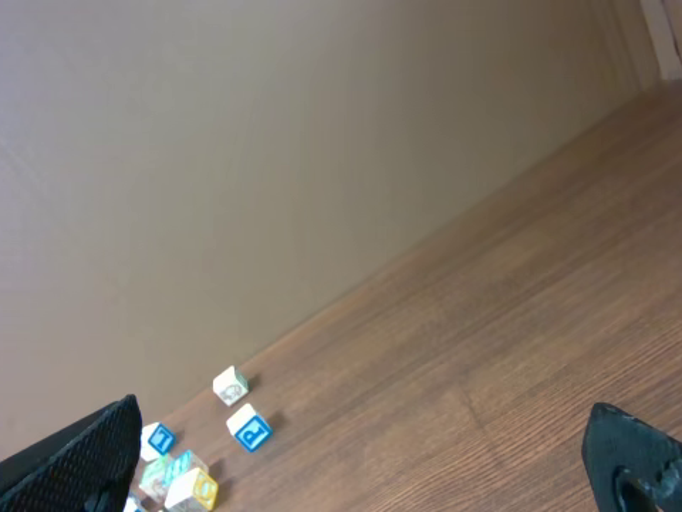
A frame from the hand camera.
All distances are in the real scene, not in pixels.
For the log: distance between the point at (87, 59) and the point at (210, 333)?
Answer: About 36.2 centimetres.
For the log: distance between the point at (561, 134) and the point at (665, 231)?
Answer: About 29.5 centimetres.
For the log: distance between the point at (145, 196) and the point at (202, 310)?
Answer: About 16.4 centimetres.
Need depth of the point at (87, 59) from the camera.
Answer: About 52.6 centimetres.
